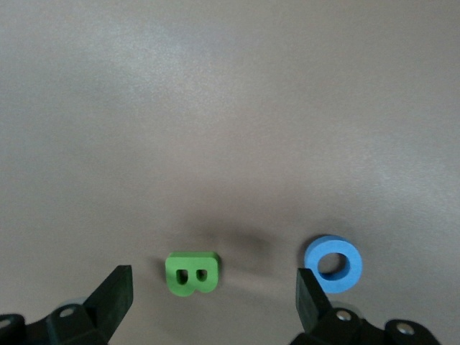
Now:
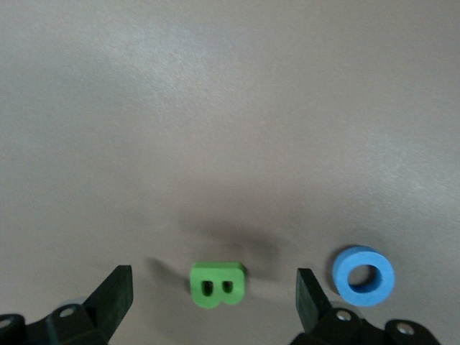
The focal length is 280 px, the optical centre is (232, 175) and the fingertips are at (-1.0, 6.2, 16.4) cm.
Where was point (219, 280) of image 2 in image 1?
[194, 268]
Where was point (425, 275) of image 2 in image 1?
[392, 263]
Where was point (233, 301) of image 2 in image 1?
[208, 289]
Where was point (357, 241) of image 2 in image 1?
[327, 231]
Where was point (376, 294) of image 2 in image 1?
[345, 281]
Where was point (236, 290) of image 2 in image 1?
[210, 279]
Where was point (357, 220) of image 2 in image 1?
[328, 210]
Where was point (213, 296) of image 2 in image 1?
[187, 284]
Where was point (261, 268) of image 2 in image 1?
[236, 257]
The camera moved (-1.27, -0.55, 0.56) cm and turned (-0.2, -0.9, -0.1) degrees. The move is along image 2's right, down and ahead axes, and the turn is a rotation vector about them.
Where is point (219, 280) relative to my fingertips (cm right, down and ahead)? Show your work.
Match in image 1: (194, 268)
Lens distortion: small
Without the rotation = (194, 268) rotated by (0.2, 0.9, 0.1) degrees = (198, 267)
Disparity in x = 198 - 219 = -21 px
Pixels from centre = 198 - 232 = -34 px
Depth = (focal length · move right - pixels from centre · move ahead) / disparity = (280 · (-1.27) - (-34) · 0.56) / (-21) = (-355.6 - (-19.04)) / (-21) = -336.56 / (-21) = 16.0 cm
Right of the camera = (x - centre x) · depth / focal length = (219 - 232) · 16.0 / 280 = -0.7 cm
Down from the camera = (y - centre y) · depth / focal length = (280 - 175) · 16.0 / 280 = 6.0 cm
From the fingertips = (right, down, depth) - fingertips = (-0.7, 6.0, 16.0) - (-1.0, 6.2, 16.4) = (0.3, -0.2, -0.4) cm
Between the fingers? yes
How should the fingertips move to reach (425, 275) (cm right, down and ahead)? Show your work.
Match in image 1: (392, 263)
Lens distortion: small
Without the rotation = (392, 263) rotated by (0.2, 0.9, 0.1) degrees = (398, 263)
Disparity in x = 398 - 425 = -27 px
Pixels from centre = 398 - 232 = 166 px
Depth = (focal length · move right - pixels from centre · move ahead) / disparity = (280 · (-1.27) - 166 · 0.56) / (-27) = (-355.6 - 92.96) / (-27) = -448.56 / (-27) = 16.6 cm
Right of the camera ≈ 11.6 cm
Down from the camera ≈ 6.0 cm
From the fingertips = (right, down, depth) - fingertips = (11.6, 6.0, 16.6) - (-1.0, 6.2, 16.4) = (12.6, -0.2, 0.2) cm
Between the fingers? no
